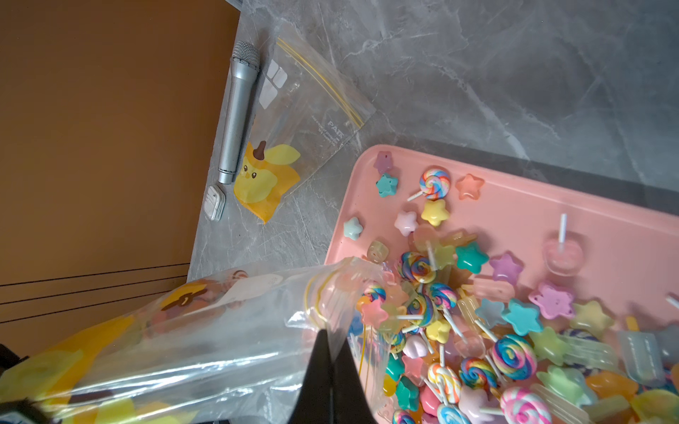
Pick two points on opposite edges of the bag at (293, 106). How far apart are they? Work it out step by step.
Physical size ≈ 16.2 cm
Edges: (242, 162), (332, 66)
Size in the image = sqrt((332 - 242)^2 + (162 - 66)^2) = 132 px
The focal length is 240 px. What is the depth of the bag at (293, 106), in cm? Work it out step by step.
Distance from the camera = focal length * physical size / size in the image = 240 * 16.2 / 132 = 29.5 cm
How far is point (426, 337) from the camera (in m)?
0.21
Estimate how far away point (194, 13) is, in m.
0.47
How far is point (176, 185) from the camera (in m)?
0.55
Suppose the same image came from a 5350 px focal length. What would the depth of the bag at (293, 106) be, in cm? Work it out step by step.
Distance from the camera = focal length * physical size / size in the image = 5350 * 16.2 / 132 = 656.6 cm
